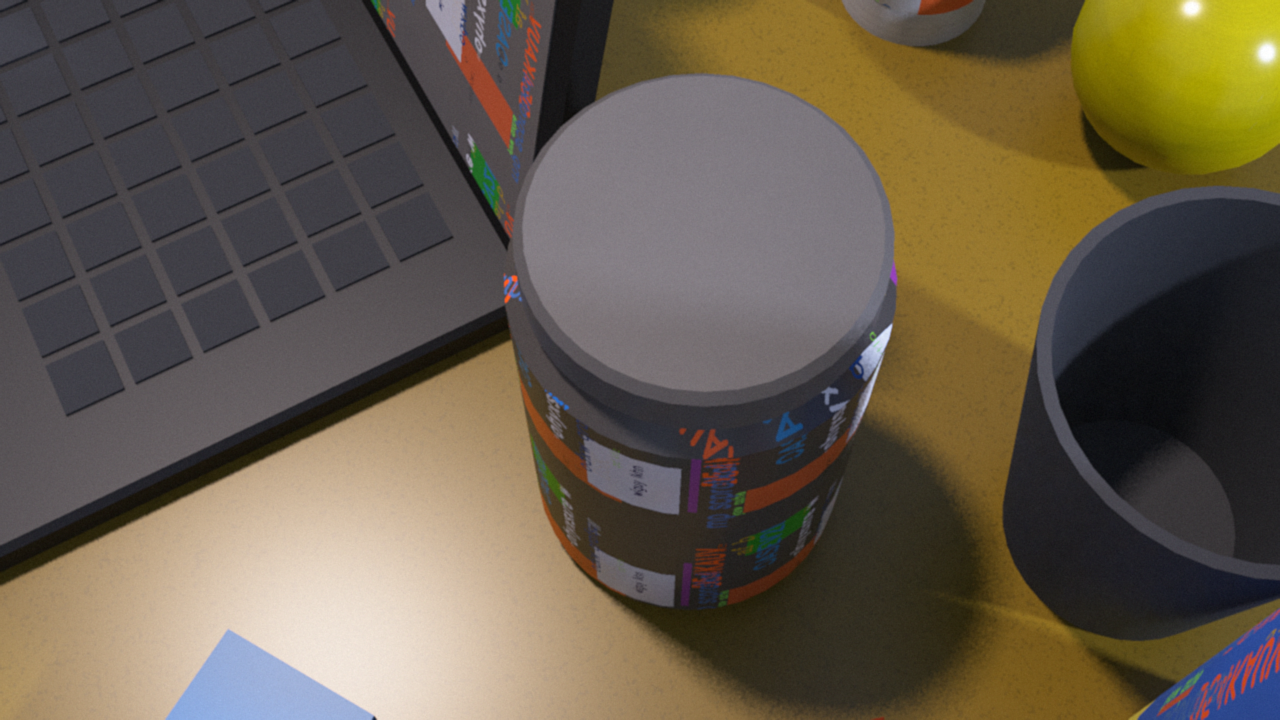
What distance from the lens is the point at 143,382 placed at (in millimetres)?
399

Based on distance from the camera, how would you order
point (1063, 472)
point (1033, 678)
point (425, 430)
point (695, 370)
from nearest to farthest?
point (695, 370)
point (1063, 472)
point (1033, 678)
point (425, 430)

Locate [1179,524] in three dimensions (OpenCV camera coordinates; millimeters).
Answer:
(138, 42, 390)

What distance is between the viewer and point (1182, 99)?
0.391 m

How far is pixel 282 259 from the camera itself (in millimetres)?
413

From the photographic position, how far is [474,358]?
16.34 inches

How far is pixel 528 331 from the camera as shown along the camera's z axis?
29.4cm

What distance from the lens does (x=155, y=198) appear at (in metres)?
0.422

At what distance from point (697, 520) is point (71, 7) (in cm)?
26.2

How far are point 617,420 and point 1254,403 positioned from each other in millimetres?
176

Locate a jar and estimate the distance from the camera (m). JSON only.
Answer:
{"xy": [697, 331], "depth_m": 0.275}

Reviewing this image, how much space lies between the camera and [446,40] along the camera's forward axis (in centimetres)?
39.4

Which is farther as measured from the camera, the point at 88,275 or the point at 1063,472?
the point at 88,275

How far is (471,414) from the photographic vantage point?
1.338 ft

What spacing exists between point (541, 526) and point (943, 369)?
0.117 metres

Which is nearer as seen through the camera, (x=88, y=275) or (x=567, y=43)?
(x=567, y=43)

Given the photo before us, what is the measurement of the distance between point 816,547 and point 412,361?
0.117 metres

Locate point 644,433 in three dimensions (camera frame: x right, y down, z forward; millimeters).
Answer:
(1, 14, 285)
